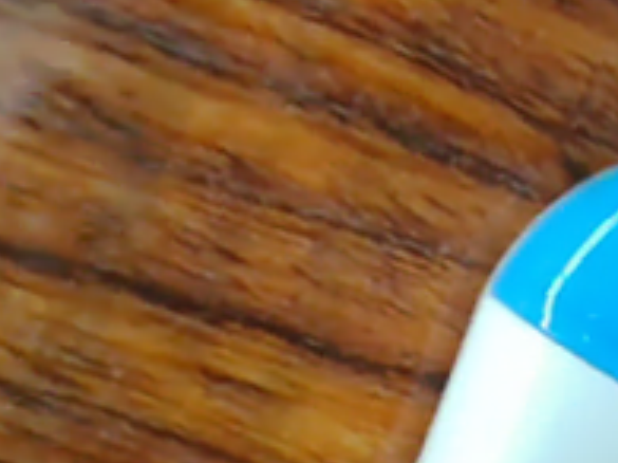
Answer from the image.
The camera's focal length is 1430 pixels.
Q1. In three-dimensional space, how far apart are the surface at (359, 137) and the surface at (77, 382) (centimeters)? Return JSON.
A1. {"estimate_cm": 6.8}

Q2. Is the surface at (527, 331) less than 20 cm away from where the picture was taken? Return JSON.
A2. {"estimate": false}

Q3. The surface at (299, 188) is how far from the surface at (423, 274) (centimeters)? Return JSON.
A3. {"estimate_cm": 2.8}

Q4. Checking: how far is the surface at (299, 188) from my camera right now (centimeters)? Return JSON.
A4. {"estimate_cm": 26.7}

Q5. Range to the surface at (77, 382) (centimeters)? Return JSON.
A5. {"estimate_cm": 26.8}

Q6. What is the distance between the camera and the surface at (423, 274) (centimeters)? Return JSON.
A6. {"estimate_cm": 27.1}

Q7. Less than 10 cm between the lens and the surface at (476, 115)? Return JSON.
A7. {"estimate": false}

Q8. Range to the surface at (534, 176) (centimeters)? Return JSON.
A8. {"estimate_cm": 27.0}

